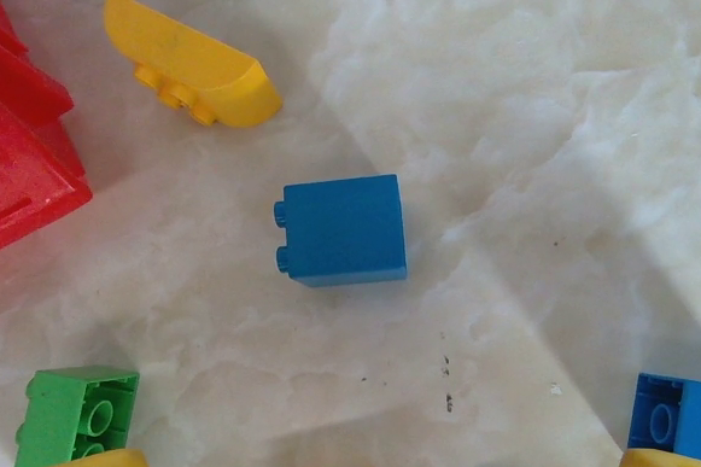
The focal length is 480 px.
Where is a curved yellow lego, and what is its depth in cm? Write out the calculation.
Position in the image: (194, 75)
Opposite edges: (168, 105), (203, 33)
Size in pixels = √((203 − 168)² + (105 − 33)²) = 80 px
Actual size ≈ 3.0 cm
Distance from the camera = focal length × actual size / size in pixels = 480 × 3.0 / 80 = 18.0 cm
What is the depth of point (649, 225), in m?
0.180
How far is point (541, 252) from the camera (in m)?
0.182
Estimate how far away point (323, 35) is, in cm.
19.7
